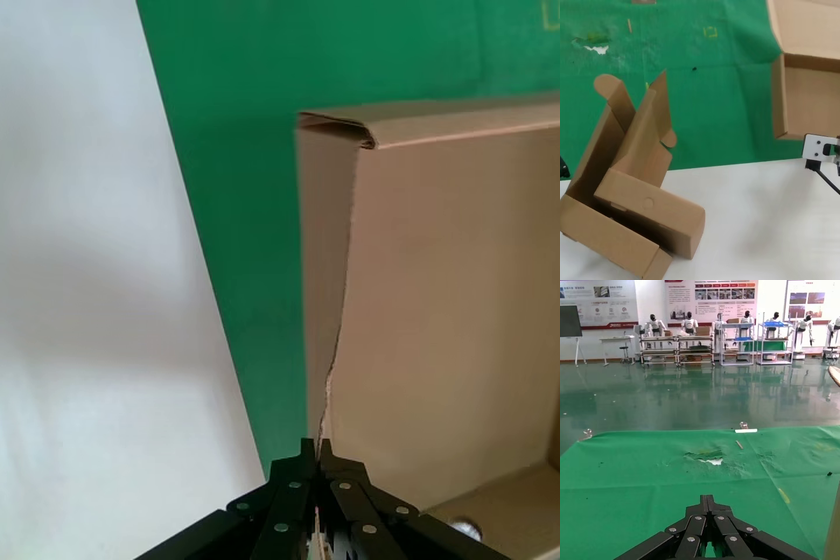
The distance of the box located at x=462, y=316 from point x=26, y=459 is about 25.2 centimetres.
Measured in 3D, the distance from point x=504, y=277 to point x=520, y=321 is 3.7 centimetres.
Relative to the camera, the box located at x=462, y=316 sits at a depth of 25.4 centimetres.
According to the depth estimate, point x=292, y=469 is 13.6 centimetres from the camera.
